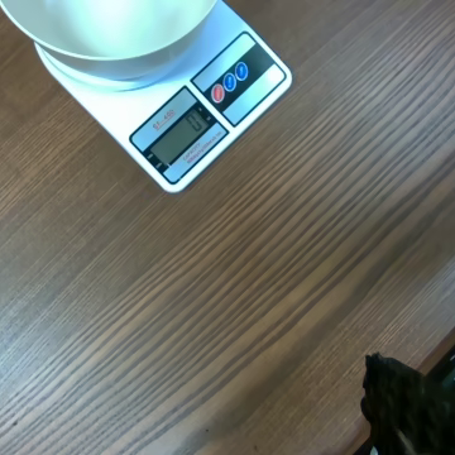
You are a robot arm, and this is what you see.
**Question:** teleop check: sideways distance from claw to the white scale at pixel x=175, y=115?
**Answer:** 0.5cm left

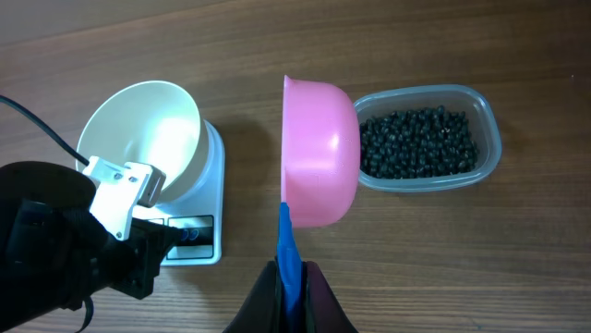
**Question:** teleop check: sideways distance from claw to the pink scoop?
**Answer:** 1.1cm right

